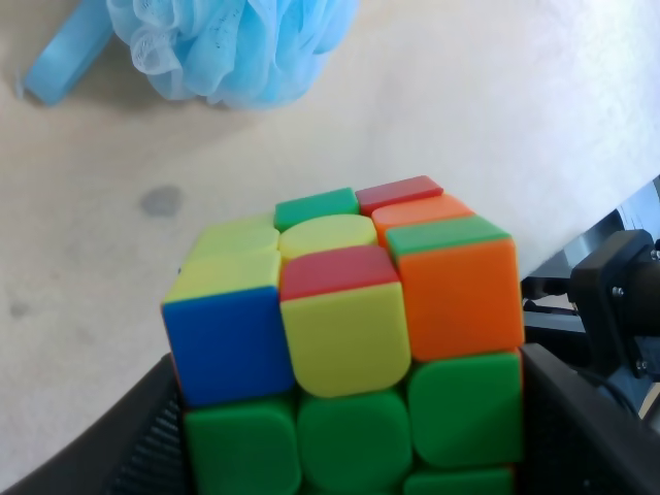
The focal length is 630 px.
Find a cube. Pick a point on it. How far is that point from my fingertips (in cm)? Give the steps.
Where the fingertips would meet: at (352, 395), depth ≈ 12.0 cm
Cube: at (464, 399), depth ≈ 10.0 cm
Forward = object depth − fingertip depth = 10.0 − 12.0 = -2.0 cm
Right of the fingertips ≈ 1.7 cm
Down from the fingertips ≈ -0.4 cm
Straight-line distance = √(forward² + right² + down²) = √((-2.0)² + 1.7² + (-0.4)²) = 2.7 cm
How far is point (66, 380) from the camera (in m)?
0.329
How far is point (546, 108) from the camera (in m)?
0.563
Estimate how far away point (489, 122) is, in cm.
52.1
